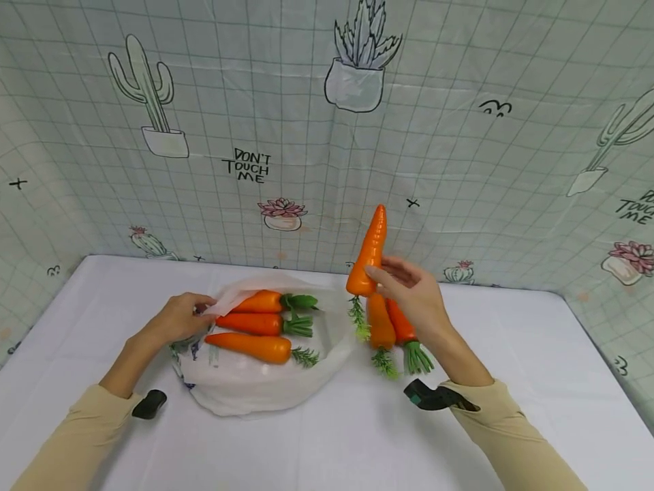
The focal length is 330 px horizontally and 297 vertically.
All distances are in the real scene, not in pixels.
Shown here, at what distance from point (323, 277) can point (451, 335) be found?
318 millimetres

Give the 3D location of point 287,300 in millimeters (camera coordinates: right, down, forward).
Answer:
(-68, 106, 569)

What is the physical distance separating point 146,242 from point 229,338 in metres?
0.274

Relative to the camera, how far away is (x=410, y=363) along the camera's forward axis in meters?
0.567

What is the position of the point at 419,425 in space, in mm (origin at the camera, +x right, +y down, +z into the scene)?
(134, 292, 496)

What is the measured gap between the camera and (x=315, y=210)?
560 mm

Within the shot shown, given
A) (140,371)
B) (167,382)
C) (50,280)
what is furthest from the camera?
(50,280)

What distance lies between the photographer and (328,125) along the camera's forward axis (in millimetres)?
441

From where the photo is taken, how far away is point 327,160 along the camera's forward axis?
0.484 meters

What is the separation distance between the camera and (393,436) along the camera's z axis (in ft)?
1.584

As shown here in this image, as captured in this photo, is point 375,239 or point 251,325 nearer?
point 375,239

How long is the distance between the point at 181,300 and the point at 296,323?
191 mm

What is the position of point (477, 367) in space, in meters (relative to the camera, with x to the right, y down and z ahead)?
(0.170, 0.154, 0.390)

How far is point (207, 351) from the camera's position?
53.3 cm

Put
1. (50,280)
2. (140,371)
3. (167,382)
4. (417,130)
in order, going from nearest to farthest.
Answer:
(140,371), (417,130), (167,382), (50,280)

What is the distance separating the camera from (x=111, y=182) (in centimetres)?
50.4

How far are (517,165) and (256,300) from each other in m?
0.453

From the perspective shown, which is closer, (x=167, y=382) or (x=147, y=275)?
(x=167, y=382)

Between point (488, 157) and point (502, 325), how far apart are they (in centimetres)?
37.5

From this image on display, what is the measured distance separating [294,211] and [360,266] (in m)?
0.166

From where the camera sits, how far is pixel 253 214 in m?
0.566

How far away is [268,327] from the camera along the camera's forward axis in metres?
0.550

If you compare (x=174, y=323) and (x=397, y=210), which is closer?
(x=174, y=323)
